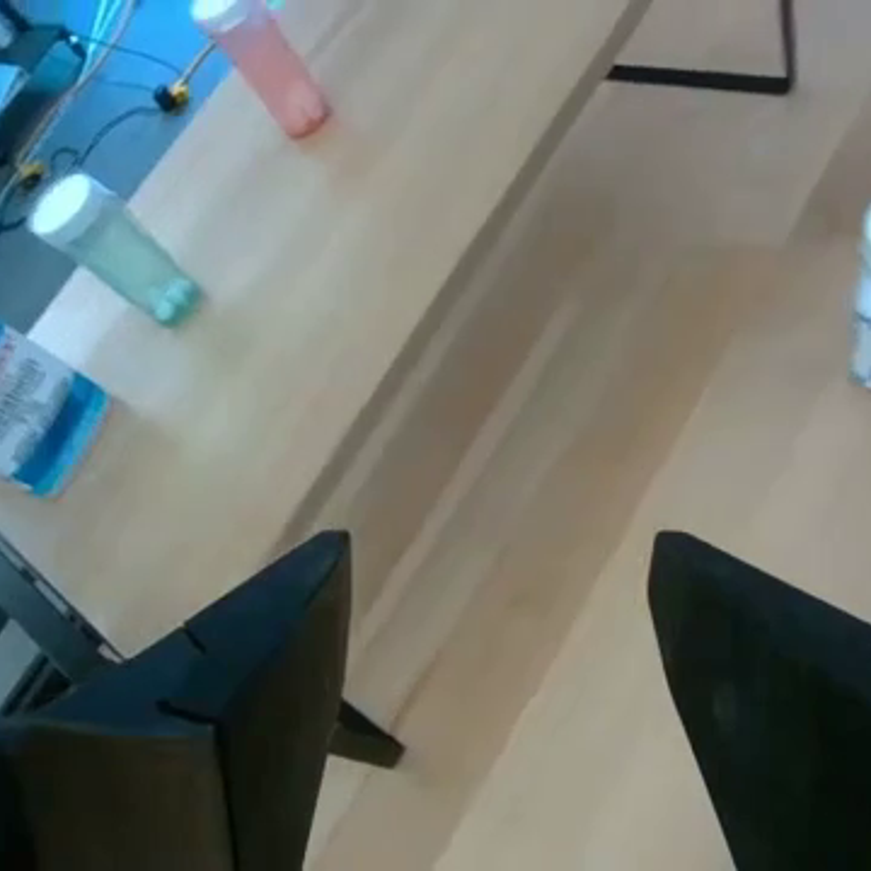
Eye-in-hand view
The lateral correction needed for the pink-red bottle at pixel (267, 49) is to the left.
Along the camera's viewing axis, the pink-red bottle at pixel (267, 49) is 12.0 in out.
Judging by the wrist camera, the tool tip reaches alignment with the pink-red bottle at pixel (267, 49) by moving up.
